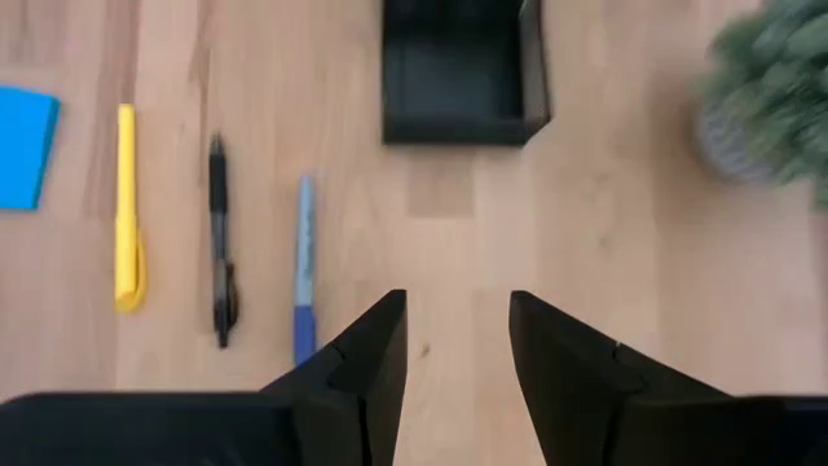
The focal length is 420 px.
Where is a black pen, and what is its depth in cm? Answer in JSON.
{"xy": [225, 295], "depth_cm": 27.3}
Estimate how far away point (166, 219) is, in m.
0.279
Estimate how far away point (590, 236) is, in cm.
30.8
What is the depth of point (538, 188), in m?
0.308
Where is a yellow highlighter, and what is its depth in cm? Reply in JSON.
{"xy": [131, 267], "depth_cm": 26.4}
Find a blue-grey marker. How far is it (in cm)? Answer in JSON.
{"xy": [305, 240], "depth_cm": 27.9}
